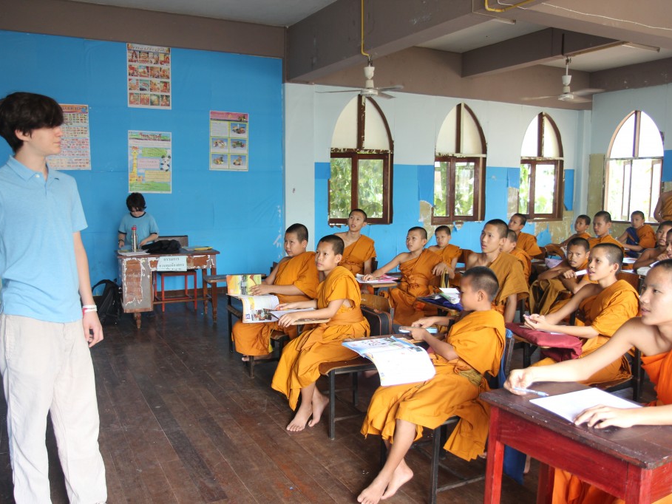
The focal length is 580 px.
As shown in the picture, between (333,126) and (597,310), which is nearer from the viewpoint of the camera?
(597,310)

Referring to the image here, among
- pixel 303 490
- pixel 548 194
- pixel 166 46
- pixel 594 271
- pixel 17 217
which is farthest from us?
pixel 548 194

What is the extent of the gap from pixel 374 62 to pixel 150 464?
633 centimetres

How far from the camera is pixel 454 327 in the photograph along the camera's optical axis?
268 cm

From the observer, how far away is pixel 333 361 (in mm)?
3219

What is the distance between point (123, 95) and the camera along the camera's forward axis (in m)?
6.59

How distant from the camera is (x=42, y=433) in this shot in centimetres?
205

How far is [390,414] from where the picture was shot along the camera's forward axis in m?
2.52

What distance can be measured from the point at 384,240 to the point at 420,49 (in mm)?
2826

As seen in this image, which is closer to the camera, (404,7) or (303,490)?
(303,490)

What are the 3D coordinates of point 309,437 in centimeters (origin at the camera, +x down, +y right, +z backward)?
(101, -15, -315)

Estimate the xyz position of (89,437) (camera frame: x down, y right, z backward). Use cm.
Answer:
(70, -93, -219)

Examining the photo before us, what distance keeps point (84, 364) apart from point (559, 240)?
959 centimetres

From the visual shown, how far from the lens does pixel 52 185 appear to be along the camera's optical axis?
2018mm

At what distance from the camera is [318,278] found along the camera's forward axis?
4.09 m

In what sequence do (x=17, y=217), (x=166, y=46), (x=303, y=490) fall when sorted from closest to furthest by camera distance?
(x=17, y=217) → (x=303, y=490) → (x=166, y=46)

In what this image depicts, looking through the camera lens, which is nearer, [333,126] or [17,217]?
[17,217]

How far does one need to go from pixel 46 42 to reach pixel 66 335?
5286mm

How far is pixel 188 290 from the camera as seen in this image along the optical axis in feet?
23.1

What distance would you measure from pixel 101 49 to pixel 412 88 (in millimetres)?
4182

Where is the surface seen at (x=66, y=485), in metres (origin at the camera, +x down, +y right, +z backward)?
(0.89, -1.03, -2.21)

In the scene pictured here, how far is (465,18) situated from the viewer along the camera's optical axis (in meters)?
4.56

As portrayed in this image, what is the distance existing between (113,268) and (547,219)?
284 inches
